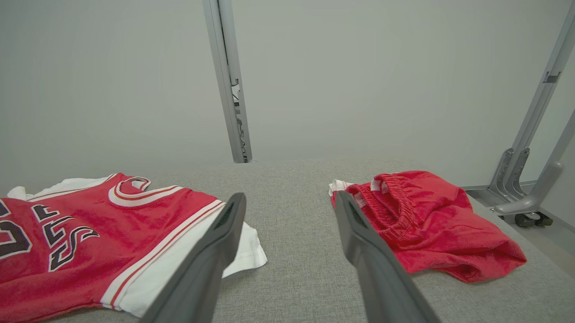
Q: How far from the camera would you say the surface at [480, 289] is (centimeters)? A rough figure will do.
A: Approximately 20 cm.
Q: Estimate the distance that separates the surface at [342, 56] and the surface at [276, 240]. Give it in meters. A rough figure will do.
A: Roughly 0.60 m in a straight line.
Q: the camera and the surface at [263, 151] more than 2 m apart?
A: no
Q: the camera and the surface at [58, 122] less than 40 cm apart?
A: no
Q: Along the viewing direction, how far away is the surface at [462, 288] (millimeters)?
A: 203 mm, roughly.
